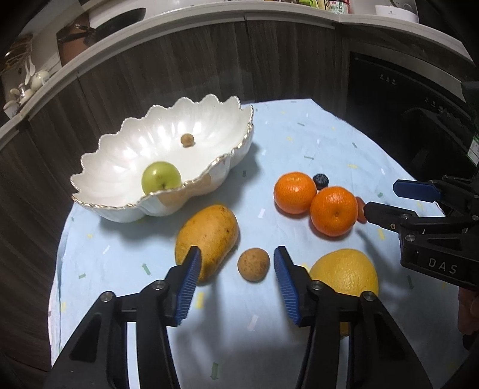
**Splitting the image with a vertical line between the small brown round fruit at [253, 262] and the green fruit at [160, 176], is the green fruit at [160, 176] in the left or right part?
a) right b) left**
b) left

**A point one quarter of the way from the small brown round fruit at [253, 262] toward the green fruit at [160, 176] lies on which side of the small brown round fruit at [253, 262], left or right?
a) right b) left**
b) left

